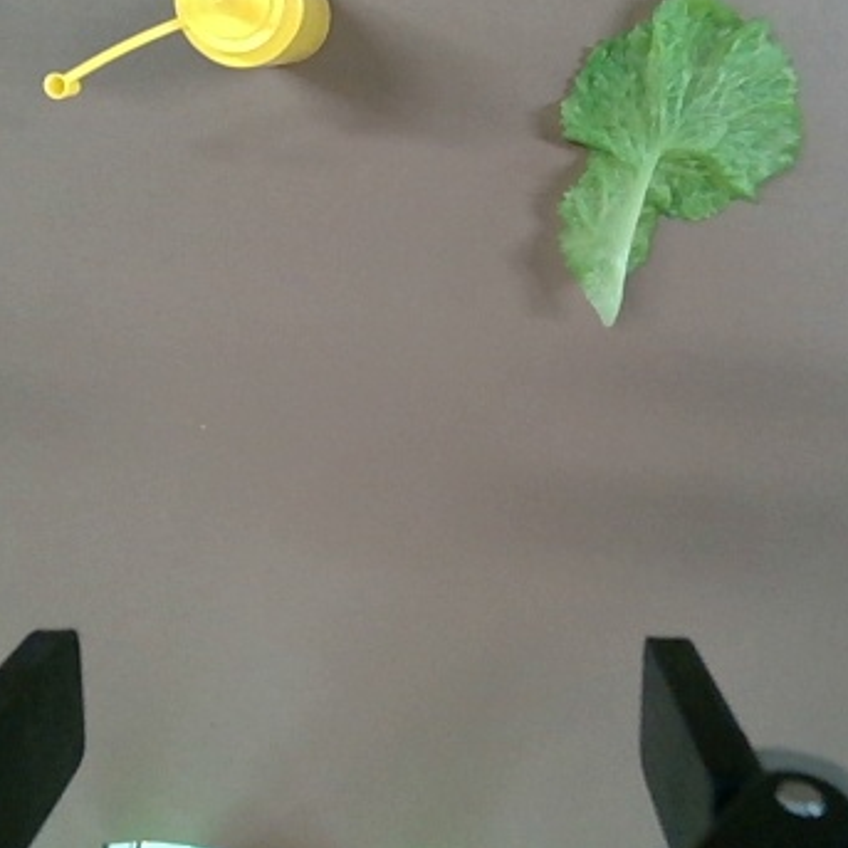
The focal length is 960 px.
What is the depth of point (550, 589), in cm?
57.6
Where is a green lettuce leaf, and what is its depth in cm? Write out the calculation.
Location: (683, 110)
Edge pixels: (562, 222), (770, 39)
Size in pixels = sqrt((770 - 562)**2 + (222 - 39)**2) = 277 px
Real size ~ 14.2 cm
Distance from the camera = focal length * real size / size in pixels = 960 * 14.2 / 277 = 49.2 cm
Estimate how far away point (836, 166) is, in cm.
51.4
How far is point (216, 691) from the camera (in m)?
0.592
